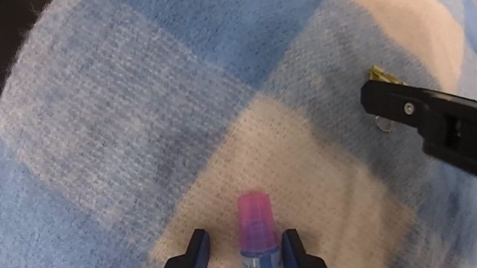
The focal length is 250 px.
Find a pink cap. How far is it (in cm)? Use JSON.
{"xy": [256, 219], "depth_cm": 11.2}
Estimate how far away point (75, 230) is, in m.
0.105
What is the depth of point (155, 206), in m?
0.114
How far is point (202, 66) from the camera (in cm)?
11.5
